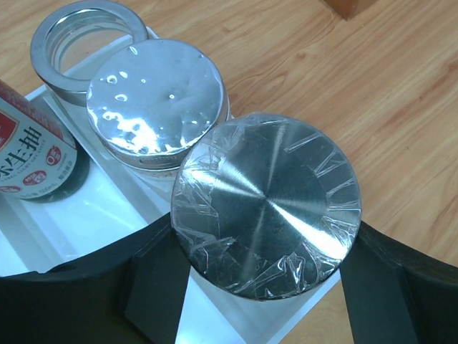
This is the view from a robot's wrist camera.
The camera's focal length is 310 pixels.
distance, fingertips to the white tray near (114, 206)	17 cm
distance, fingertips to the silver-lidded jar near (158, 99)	7 cm
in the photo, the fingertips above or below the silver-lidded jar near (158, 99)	below
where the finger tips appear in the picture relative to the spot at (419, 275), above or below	above
